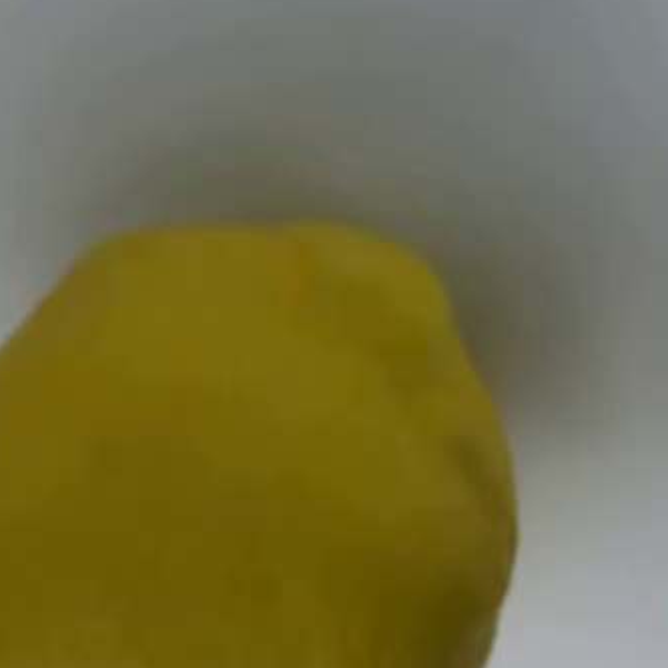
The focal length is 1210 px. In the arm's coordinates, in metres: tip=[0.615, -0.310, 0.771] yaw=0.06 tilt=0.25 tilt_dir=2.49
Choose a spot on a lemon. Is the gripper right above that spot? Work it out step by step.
Lemon: pixel (205, 472)
Spot straight below the gripper: (249, 530)
Offset right in the picture ≈ -0.001 m
Offset up in the picture ≈ 0.014 m
Picture right, in the arm's axes = (cos(yaw), sin(yaw)) = (cos(0.06), sin(0.06)) = (0.998, 0.060)
Picture up, in the arm's axes = (-sin(yaw), cos(yaw)) = (-0.060, 0.998)
Move = offset right * picture right + offset up * picture up = -0.001 * (0.998, 0.060) + 0.014 * (-0.060, 0.998) = (-0.002, 0.014) m
New position = tip + move = (0.615, -0.310) + (-0.002, 0.014) = (0.613, -0.296) m
Length of the move = sqrt((-0.002)^2 + 0.014^2) = 0.014 m
Lined up (within 0.02 m)? 0.014 < 0.02, so yes
